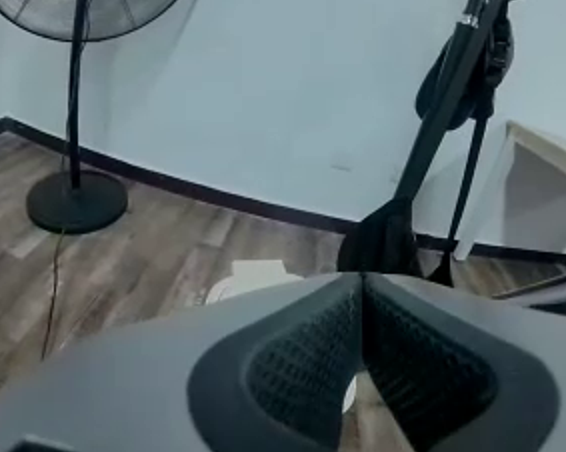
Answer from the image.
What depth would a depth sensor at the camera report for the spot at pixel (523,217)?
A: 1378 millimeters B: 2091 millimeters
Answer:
A
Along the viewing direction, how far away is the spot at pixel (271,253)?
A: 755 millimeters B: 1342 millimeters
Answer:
B
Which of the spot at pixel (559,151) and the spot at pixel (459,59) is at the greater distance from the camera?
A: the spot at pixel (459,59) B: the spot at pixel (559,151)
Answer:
B
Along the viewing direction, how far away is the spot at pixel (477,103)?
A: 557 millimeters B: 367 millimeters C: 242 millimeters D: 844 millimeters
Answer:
A
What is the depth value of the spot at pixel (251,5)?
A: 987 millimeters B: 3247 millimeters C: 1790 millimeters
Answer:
A
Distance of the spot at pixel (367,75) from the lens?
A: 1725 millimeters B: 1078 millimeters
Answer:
B
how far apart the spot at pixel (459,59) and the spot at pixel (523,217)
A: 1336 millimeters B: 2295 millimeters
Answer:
A
